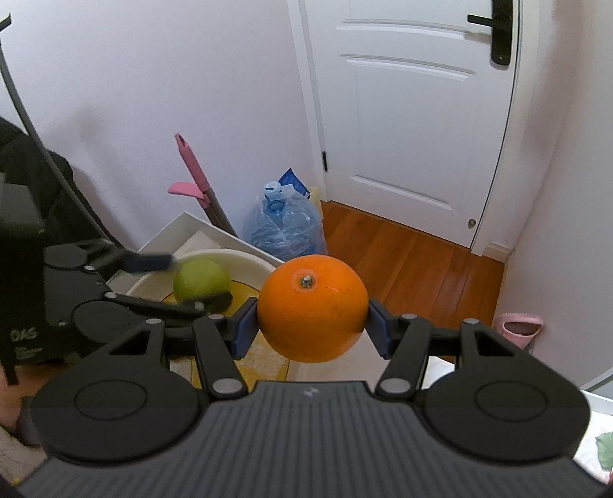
the spot at <69, 290> depth (cm) = 13
the spot at <88, 156> depth (cm) = 53
the spot at <74, 246> depth (cm) = 18
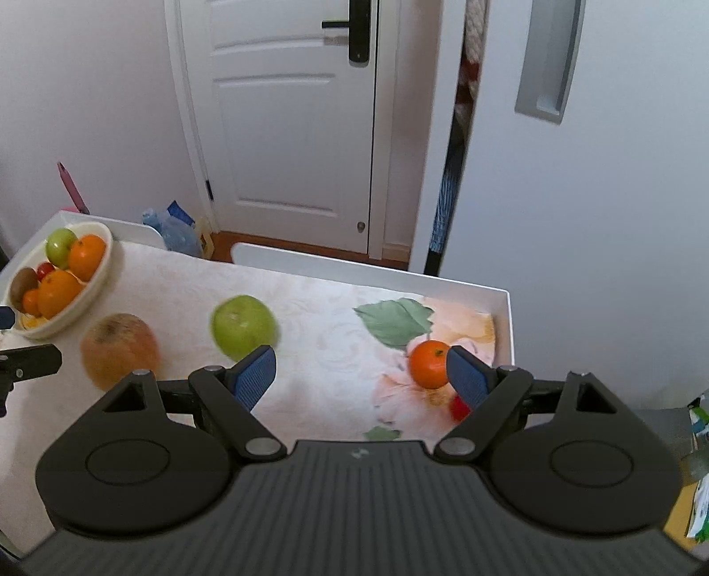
the spot at <187, 107> depth (cm) = 110
the spot at <89, 230> depth (cm) = 35
the spot at <284, 419> depth (cm) = 23
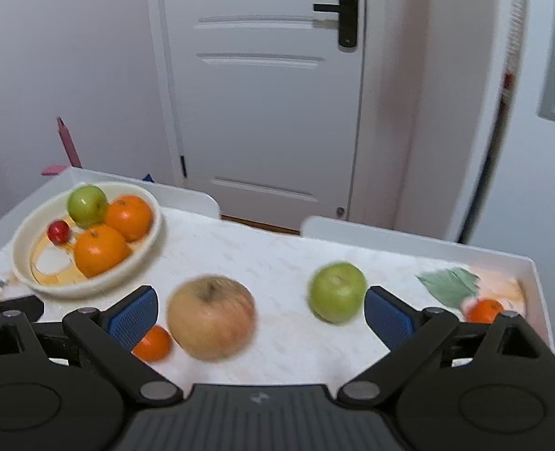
the spot at <370, 67> depth (cm) = 102
the spot at <50, 27> depth (cm) = 72
the spot at <269, 144> depth (cm) = 133
